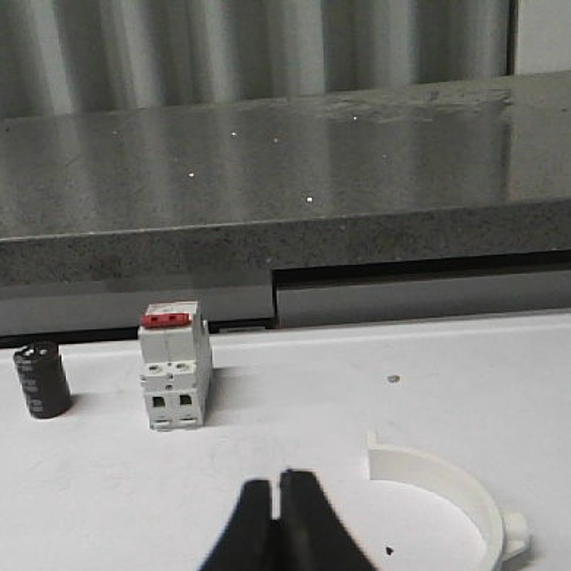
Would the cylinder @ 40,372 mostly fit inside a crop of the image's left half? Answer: yes
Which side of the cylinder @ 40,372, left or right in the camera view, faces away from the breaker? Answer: left
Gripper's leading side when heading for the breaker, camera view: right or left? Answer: left
